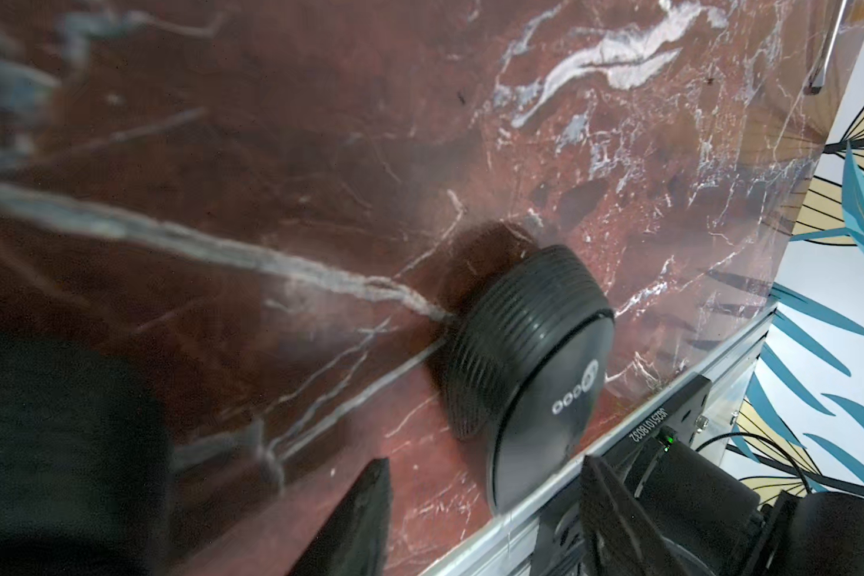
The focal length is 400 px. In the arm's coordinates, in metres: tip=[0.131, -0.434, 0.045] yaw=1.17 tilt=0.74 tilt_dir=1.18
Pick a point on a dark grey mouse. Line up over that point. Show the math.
Dark grey mouse: at (531, 376)
Where the gripper would land: (414, 398)
Error right in the image ≈ 0.017 m
Error up in the image ≈ 0.016 m
Image right, in the arm's axes = (cos(yaw), sin(yaw)) = (cos(1.17), sin(1.17)) = (0.390, 0.921)
Image up, in the arm's axes = (-sin(yaw), cos(yaw)) = (-0.921, 0.390)
Move = error right × image right + error up × image up = 0.017 × (0.390, 0.921) + 0.016 × (-0.921, 0.390) = (-0.008, 0.022) m
Target = tip + move = (0.131, -0.434) + (-0.008, 0.022) = (0.123, -0.412) m
Distance to move = √((-0.008)² + 0.022²) = 0.023 m
Lined up before the move (within 0.02 m)? 0.023 ≥ 0.02, so no
